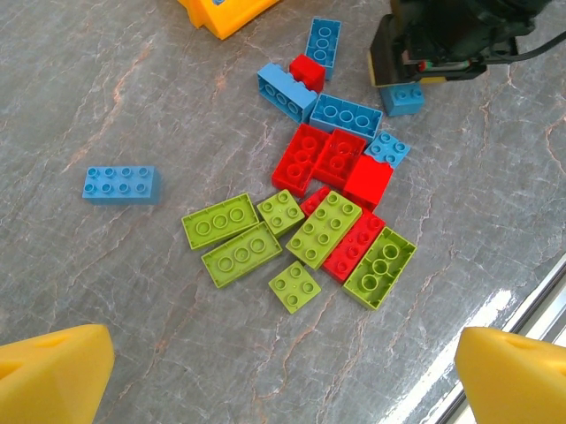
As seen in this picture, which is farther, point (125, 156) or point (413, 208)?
point (125, 156)

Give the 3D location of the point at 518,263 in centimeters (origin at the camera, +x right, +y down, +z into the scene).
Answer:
(21.2, 4.5, 30.4)

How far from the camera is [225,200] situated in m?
0.331

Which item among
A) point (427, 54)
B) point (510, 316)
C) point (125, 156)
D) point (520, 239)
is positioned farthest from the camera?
point (125, 156)

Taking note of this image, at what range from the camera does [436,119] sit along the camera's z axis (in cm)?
35.5

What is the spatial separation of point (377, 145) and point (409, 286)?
0.426 feet

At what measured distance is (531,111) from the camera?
355 millimetres

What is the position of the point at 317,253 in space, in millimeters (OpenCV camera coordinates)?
(31, 32, 278)

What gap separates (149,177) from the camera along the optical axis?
320mm

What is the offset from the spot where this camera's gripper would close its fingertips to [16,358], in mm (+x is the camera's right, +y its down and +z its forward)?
(-55, -5, -22)

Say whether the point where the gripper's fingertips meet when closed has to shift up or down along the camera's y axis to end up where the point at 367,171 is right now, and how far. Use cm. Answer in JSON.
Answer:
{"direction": "up", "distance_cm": 7.0}

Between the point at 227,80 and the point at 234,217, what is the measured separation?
162mm

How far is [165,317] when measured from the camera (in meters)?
0.296

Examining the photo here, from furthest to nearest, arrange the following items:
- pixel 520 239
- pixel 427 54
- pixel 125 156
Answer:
1. pixel 125 156
2. pixel 520 239
3. pixel 427 54

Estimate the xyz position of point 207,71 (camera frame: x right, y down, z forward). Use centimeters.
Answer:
(-7.9, -15.6, 38.3)

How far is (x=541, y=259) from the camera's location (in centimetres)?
30.4

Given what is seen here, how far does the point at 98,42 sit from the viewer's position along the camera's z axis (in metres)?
0.403

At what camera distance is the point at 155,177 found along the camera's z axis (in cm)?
32.7

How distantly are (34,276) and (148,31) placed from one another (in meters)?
0.295

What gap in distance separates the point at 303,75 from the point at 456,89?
0.167 metres

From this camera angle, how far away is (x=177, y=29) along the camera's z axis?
0.406 metres

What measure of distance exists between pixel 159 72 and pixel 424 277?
0.346 metres

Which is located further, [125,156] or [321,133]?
[125,156]

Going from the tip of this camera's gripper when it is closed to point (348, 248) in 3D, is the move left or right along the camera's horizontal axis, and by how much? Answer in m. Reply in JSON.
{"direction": "right", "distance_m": 0.057}

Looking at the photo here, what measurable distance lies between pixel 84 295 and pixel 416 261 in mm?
295

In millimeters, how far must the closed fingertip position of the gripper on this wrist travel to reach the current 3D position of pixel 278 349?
207

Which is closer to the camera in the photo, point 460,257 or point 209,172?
point 460,257
